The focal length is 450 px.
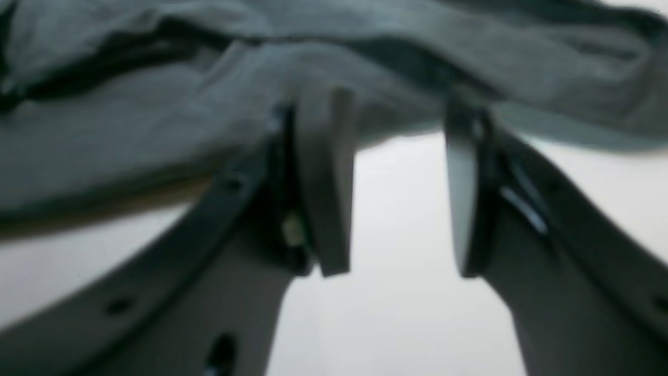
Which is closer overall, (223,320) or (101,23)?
(223,320)

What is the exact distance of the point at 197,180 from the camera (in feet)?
0.881

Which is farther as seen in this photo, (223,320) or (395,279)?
(395,279)

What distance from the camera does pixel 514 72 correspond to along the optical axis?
0.200 m

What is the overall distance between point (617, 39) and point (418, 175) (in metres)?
0.116

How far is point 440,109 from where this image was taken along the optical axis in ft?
0.730

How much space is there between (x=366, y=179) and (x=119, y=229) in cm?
14.2

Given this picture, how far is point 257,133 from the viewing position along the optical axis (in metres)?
0.234

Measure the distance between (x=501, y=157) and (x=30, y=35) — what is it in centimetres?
30.6

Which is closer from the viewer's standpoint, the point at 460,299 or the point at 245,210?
the point at 245,210

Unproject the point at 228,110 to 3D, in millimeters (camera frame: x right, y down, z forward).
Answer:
(-54, -41, 244)

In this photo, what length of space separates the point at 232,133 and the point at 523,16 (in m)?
0.160

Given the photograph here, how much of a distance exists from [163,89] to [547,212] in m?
0.248

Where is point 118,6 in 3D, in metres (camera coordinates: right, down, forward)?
(-0.126, -0.108, 0.279)

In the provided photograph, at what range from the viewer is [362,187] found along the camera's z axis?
0.242 metres

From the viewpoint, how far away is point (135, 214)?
0.899 feet

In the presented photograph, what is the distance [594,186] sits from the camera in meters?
0.208

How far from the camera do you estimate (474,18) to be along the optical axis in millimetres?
212

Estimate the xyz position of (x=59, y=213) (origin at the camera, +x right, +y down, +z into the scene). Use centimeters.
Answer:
(-15.4, 1.3, 28.3)

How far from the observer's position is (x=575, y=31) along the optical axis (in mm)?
198

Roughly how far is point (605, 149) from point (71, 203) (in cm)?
28.9
